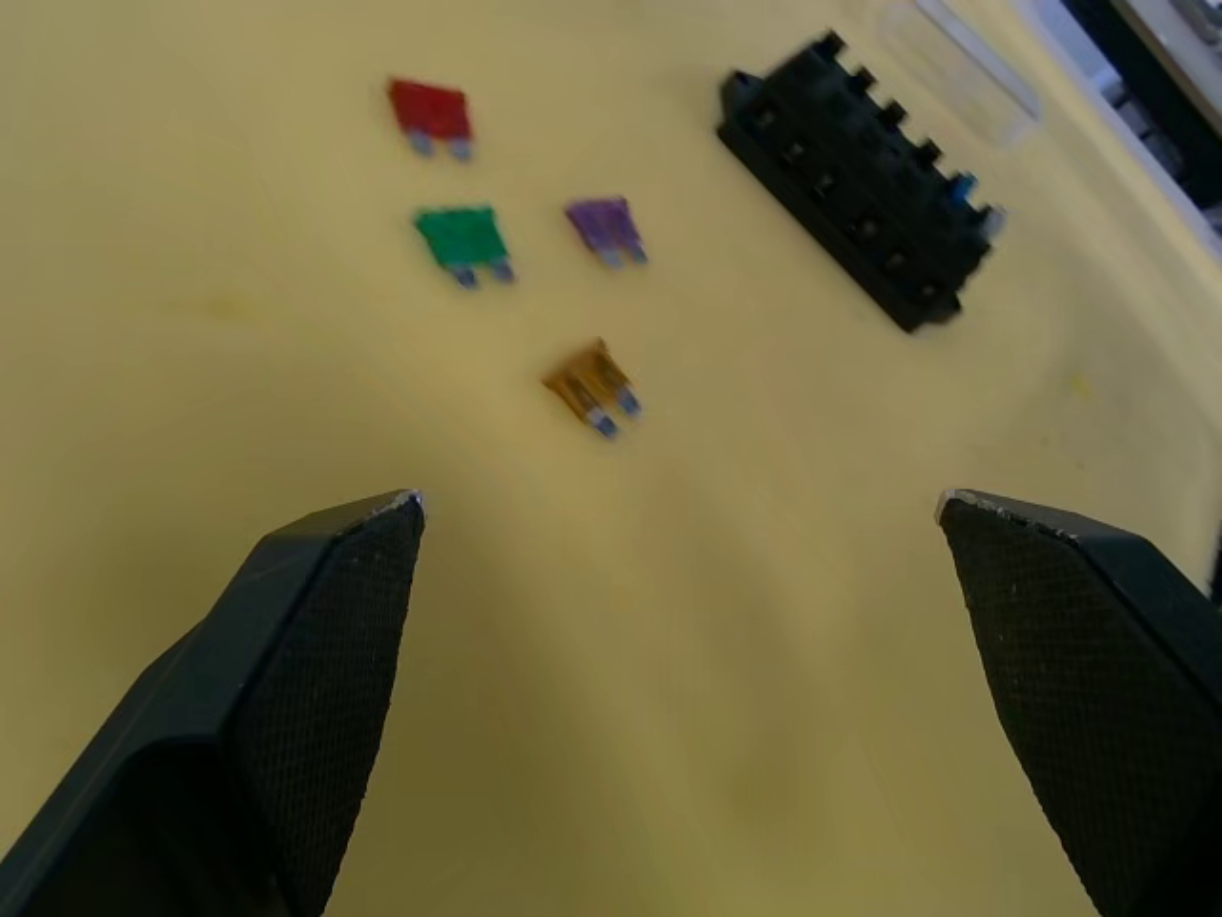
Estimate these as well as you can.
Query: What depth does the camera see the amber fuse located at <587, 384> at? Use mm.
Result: Close to 166 mm.
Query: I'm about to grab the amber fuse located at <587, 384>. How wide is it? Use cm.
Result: Looks like 1.8 cm.
